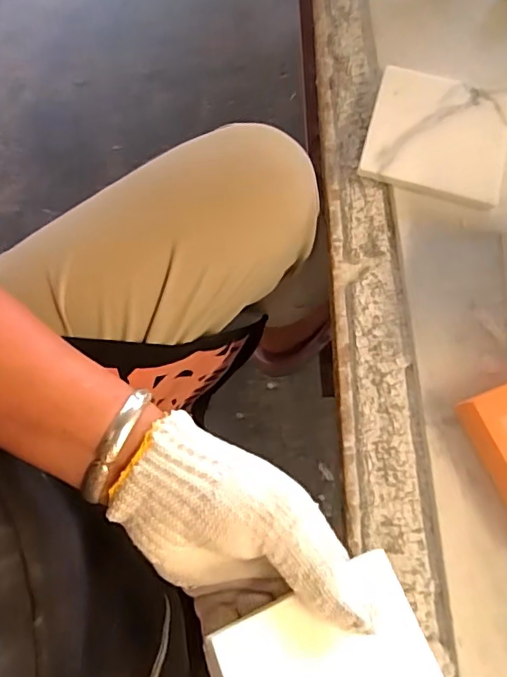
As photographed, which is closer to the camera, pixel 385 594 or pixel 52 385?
pixel 52 385

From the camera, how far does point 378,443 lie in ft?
1.272

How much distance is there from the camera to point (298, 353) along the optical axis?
81.1cm

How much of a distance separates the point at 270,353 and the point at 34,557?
0.522 m

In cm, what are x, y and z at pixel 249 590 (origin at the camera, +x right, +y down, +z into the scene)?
(-0.7, 12.2, 30.1)

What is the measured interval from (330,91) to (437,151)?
106 mm

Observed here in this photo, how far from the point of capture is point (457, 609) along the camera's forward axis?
36.2cm

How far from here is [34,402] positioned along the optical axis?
0.277 metres

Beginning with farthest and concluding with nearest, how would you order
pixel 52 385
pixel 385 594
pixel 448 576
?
pixel 448 576 > pixel 385 594 > pixel 52 385

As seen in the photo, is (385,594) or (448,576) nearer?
(385,594)

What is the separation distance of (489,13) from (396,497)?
403 mm

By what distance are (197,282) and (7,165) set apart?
1.181 m

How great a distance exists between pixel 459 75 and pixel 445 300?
19.1 centimetres

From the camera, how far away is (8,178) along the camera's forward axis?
1.291 metres

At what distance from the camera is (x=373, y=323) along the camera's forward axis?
0.405m

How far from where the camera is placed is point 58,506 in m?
0.342

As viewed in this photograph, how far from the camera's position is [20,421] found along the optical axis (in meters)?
0.285

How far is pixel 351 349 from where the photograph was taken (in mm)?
403

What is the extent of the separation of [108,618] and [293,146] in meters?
0.365

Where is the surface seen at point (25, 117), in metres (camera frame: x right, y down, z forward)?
(-0.624, -0.607, 1.335)

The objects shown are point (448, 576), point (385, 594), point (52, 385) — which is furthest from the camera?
point (448, 576)

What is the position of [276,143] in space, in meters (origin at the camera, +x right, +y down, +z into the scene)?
(0.013, -0.151, 0.400)
